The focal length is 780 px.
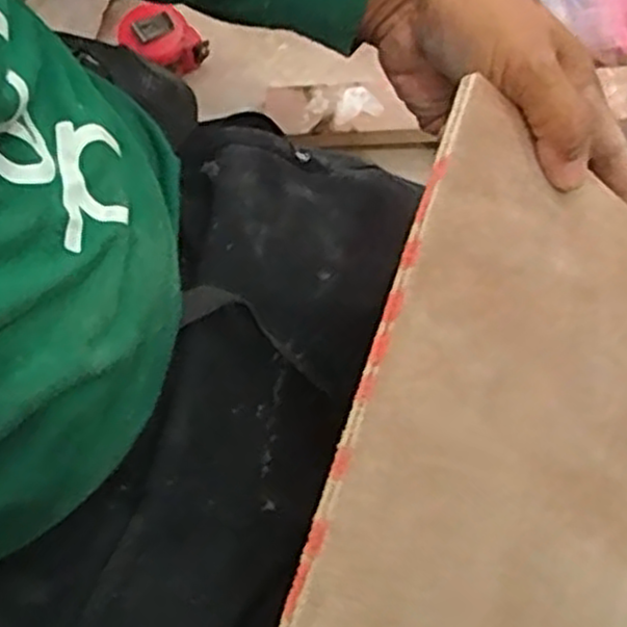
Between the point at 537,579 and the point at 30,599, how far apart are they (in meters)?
0.262

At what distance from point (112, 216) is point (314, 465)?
7.64 inches

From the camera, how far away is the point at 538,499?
0.391 m

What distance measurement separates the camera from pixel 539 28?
0.397 meters

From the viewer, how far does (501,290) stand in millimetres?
386

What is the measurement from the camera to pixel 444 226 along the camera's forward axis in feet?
1.200

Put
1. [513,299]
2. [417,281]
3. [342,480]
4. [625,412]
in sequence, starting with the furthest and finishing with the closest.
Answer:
[625,412] → [513,299] → [417,281] → [342,480]

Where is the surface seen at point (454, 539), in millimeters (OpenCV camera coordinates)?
(61, 100, 351)

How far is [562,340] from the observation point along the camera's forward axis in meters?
0.412

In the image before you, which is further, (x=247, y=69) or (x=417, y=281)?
(x=247, y=69)

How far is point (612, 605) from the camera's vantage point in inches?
16.56

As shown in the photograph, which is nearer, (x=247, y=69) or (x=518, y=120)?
(x=518, y=120)

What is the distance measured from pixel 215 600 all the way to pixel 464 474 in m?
0.158

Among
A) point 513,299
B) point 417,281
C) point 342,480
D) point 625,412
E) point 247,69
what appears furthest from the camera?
point 247,69

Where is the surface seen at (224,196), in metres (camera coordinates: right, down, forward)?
(-0.055, -0.070, 0.462)

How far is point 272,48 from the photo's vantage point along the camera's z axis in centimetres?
69.7

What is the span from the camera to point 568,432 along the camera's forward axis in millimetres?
411

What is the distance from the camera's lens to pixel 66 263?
0.331m

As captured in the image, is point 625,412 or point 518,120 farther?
point 625,412

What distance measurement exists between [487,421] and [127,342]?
0.173 meters

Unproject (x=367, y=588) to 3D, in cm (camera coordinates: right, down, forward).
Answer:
(2.1, 11.3, 32.3)

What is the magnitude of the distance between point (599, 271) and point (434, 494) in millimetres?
163

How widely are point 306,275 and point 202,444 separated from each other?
0.120 m
